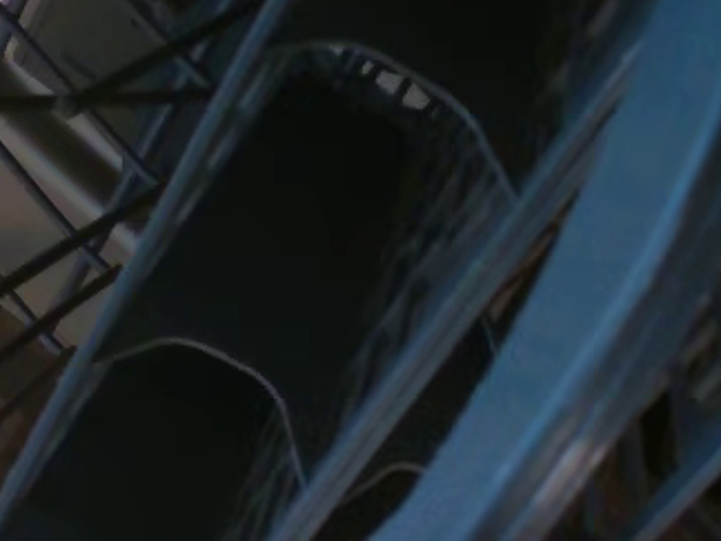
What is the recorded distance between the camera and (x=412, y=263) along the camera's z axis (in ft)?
0.74

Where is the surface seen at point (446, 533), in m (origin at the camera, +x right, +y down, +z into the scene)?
(0.007, 0.021, 0.109)

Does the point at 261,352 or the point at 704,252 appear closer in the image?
the point at 704,252

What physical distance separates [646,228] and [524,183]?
0.08 m

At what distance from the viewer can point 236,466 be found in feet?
0.93

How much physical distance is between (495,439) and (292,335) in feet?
0.41

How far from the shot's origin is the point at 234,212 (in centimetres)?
25.1

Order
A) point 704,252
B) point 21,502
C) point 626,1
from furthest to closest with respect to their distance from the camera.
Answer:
point 21,502 → point 626,1 → point 704,252

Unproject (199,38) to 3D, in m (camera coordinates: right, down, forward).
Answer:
(-0.033, -0.047, 0.271)

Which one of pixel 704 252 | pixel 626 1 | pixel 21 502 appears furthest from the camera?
pixel 21 502

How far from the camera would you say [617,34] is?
0.17 m

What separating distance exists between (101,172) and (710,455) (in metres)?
0.61

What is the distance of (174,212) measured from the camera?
0.728ft

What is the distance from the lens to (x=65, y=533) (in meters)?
0.26

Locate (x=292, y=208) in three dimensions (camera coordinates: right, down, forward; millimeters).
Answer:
(-13, -12, 260)

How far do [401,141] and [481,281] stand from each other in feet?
0.39

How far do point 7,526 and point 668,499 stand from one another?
0.12 metres

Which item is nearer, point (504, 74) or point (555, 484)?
point (555, 484)

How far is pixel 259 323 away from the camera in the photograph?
0.23 metres

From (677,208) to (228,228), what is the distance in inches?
6.13

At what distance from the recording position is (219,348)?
0.22m

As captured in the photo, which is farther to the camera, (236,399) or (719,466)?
(236,399)

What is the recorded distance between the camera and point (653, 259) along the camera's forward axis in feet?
0.32
